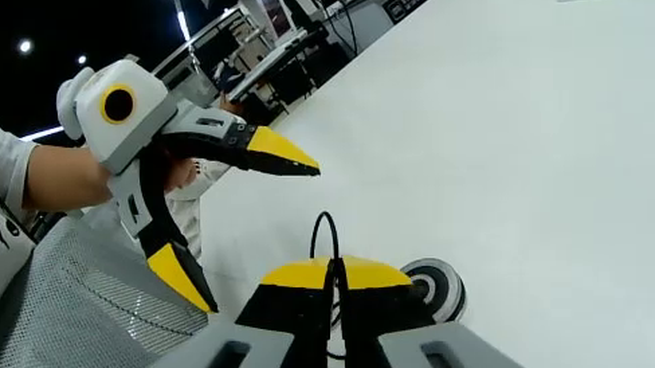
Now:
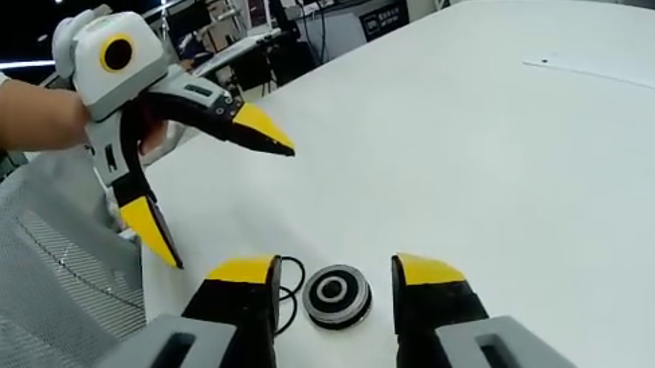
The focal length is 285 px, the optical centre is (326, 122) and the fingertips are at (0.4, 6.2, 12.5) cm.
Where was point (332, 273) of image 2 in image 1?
[413, 271]
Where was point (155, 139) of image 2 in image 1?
[179, 178]
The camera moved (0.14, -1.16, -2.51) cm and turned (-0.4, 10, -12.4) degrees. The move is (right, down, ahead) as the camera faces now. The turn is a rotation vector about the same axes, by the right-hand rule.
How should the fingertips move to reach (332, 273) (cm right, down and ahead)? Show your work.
Same point in image 1: (413, 271)
Lens distortion: too large to triangulate
Estimated depth ≈ 16.2 cm
Right of the camera ≈ 0.4 cm
Down from the camera ≈ 9.5 cm
From the fingertips = (right, down, depth) - fingertips = (0.4, 9.5, 16.2) - (0.4, 6.2, 12.5) = (0.0, 3.3, 3.7) cm
Would the fingertips close on that exact spot? no
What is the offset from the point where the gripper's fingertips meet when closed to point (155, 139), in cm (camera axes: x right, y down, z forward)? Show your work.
Same point in image 1: (179, 178)
Lens distortion: too large to triangulate
Estimated depth ≈ 22.4 cm
Right of the camera ≈ -15.5 cm
Down from the camera ≈ 1.5 cm
From the fingertips = (right, down, depth) - fingertips = (-15.5, 1.5, 22.4) - (0.4, 6.2, 12.5) = (-15.9, -4.7, 9.9) cm
Would the fingertips close on that exact spot? no
